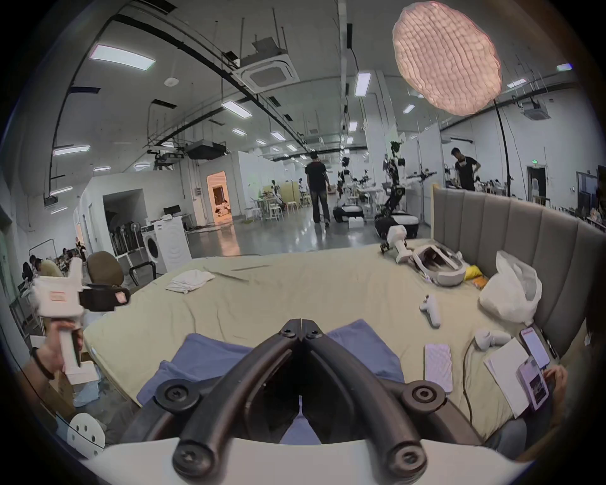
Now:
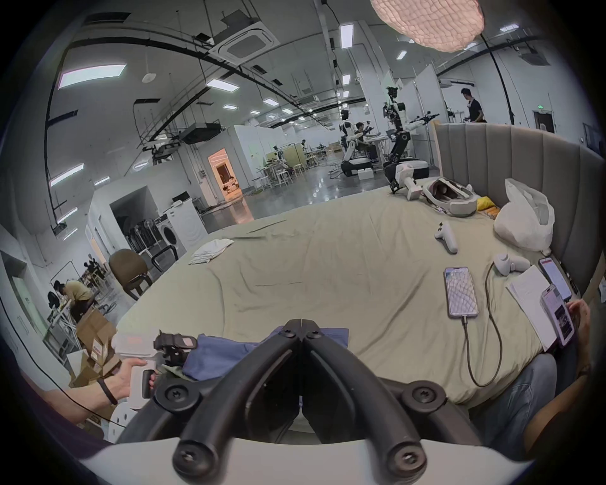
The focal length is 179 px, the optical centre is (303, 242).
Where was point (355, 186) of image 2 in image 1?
[344, 234]
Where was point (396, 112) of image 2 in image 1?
[395, 166]
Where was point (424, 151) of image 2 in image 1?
[416, 205]
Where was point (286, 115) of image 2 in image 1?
[290, 151]
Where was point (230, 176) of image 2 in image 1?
[224, 199]
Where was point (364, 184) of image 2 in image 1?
[353, 232]
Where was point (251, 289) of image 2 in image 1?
[226, 337]
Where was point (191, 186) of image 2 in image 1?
[184, 200]
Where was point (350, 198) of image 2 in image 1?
[339, 252]
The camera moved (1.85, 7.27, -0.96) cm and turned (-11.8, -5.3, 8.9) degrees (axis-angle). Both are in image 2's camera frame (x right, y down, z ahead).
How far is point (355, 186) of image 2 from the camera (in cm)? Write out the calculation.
In image 1: (344, 234)
Lens distortion: small
Corrected for the turn = (344, 234) rotated by (11.8, 5.3, -8.9) degrees = (359, 187)
Shift in x = 359 - 355 = 4 px, too small to triangulate
Estimated depth ~ 309.8 cm
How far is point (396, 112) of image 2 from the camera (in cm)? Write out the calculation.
In image 1: (395, 166)
Lens distortion: too large to triangulate
Estimated depth ~ 185.2 cm
